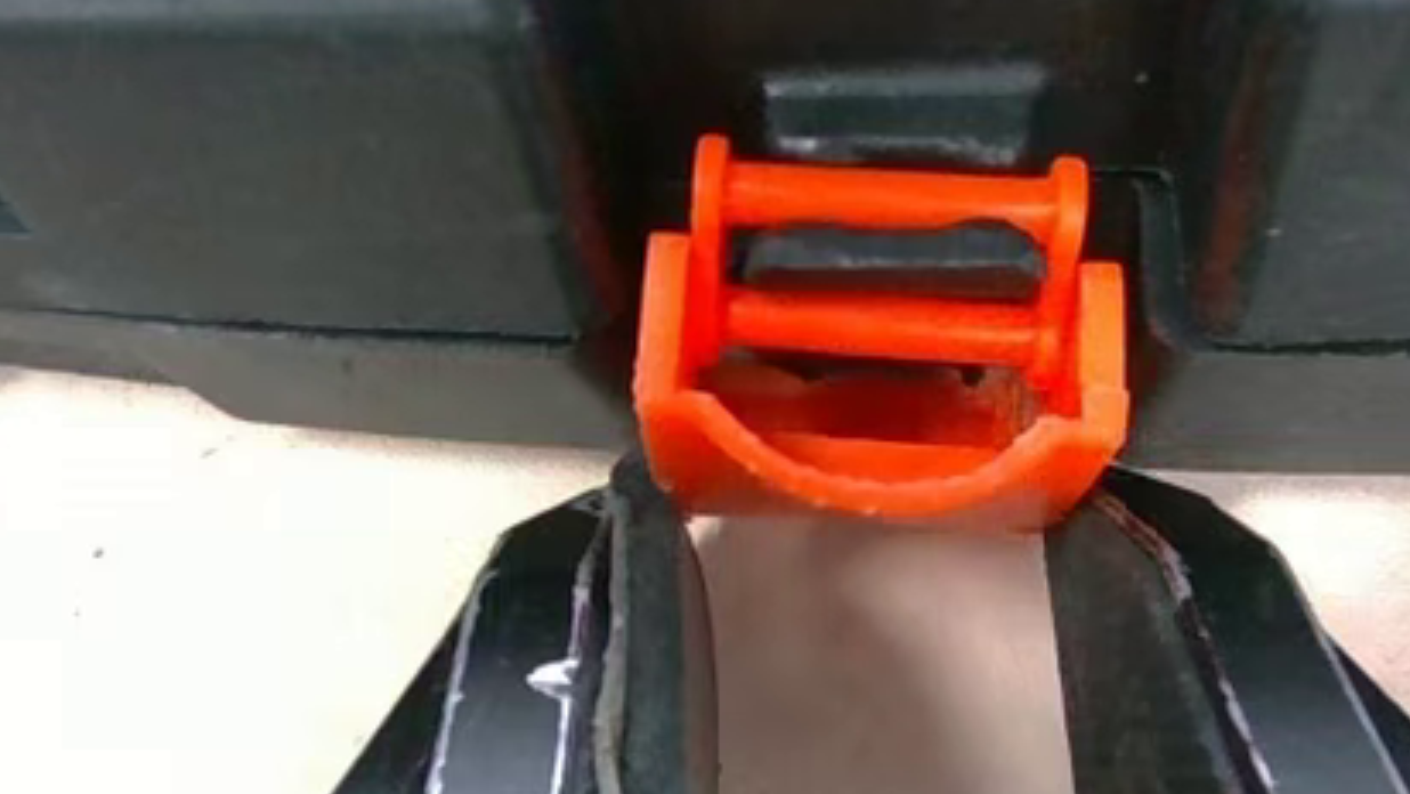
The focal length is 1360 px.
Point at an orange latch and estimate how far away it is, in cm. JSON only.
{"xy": [987, 408], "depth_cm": 8.3}
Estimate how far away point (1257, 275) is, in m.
0.069
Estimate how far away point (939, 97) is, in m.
0.073
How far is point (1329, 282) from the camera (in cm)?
6.8
